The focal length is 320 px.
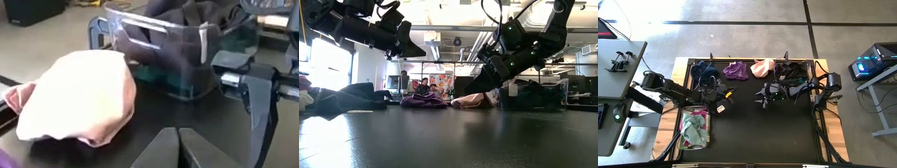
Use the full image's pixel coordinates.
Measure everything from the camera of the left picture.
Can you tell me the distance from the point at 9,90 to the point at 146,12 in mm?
221

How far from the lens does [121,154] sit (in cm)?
34.2

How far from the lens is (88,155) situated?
34.2 cm

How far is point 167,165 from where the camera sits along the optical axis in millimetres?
76

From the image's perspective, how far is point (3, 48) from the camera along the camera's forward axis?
2925mm

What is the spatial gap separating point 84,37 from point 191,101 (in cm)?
279.9

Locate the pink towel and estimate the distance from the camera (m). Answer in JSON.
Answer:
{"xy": [78, 95], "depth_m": 0.357}

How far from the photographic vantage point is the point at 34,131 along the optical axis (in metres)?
0.34

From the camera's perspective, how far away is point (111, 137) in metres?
0.36

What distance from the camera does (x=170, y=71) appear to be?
0.41m

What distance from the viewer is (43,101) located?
364 mm

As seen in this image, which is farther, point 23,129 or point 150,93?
point 150,93

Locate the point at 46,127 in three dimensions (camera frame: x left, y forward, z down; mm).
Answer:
(108, 341, 46)

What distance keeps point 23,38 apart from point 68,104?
9.911ft

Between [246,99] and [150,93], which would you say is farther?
[150,93]

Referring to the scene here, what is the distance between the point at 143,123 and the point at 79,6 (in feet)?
12.65

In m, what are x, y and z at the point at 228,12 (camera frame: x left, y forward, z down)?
(-0.120, 0.493, -0.108)

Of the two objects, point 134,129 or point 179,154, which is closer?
point 179,154

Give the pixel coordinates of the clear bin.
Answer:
(177, 35)
